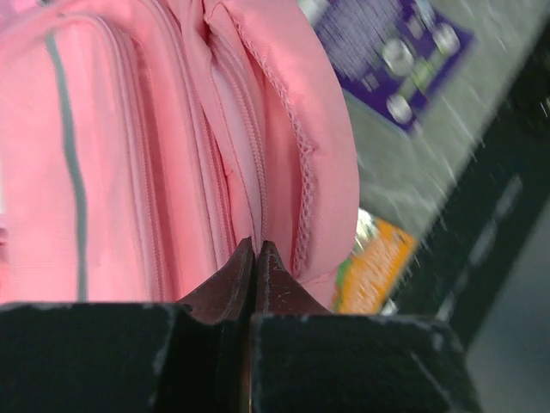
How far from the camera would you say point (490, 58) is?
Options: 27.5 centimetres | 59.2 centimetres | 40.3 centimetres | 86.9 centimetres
40.3 centimetres

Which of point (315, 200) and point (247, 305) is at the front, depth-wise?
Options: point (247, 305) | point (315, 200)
point (247, 305)

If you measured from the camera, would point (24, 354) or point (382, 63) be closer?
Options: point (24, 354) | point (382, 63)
point (24, 354)

